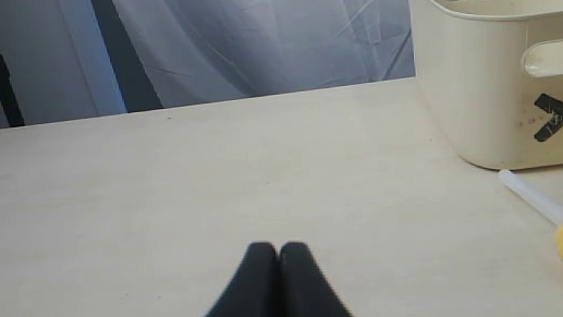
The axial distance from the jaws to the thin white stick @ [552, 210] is 11 inches.
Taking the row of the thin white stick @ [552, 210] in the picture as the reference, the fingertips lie below it.
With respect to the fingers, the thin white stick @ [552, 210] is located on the right.
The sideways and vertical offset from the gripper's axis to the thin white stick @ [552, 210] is 8 inches right and 5 inches down.
